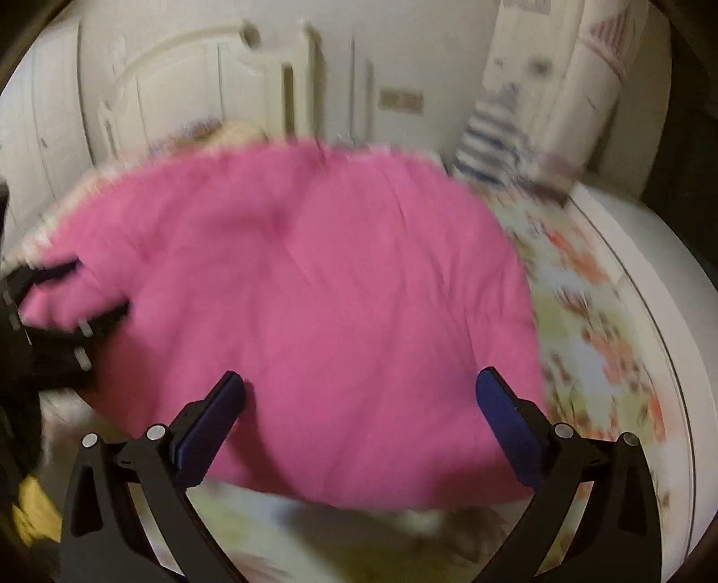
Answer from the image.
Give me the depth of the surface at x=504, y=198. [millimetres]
406 mm

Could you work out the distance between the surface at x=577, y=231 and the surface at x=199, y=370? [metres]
0.534 m

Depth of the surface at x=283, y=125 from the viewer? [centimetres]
99.6 cm

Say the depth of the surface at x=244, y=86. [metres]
0.867 m

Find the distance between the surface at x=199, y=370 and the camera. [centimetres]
10.0 cm

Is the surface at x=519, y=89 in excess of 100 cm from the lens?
no

